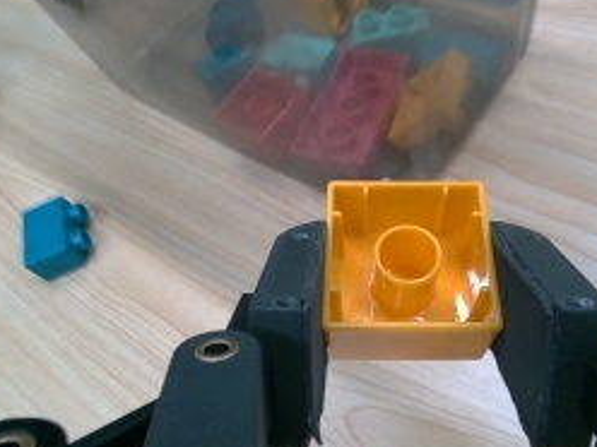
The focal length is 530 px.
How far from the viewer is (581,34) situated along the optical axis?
0.227 m

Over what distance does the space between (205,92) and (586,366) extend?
0.171 m

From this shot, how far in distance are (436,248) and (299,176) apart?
0.134 m

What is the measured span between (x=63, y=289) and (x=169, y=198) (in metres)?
0.059

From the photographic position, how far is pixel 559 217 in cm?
18.5

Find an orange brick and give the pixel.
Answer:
(410, 270)

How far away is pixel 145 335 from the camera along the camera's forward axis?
21.5cm

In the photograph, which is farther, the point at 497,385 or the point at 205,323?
the point at 205,323

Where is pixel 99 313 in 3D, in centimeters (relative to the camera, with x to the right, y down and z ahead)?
(-8.1, 3.8, 22.7)

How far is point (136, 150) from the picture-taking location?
27.5 centimetres

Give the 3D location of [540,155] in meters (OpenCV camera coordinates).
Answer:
(0.098, -0.028, 0.201)

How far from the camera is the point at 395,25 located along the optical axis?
0.415 feet

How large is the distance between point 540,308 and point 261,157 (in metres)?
0.173

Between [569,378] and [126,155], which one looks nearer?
[569,378]

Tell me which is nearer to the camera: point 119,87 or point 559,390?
point 559,390

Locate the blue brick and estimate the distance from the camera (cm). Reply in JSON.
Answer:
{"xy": [56, 234], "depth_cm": 23.8}

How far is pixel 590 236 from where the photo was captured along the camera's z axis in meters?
0.177

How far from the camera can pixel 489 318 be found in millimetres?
88

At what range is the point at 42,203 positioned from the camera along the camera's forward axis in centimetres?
27.5
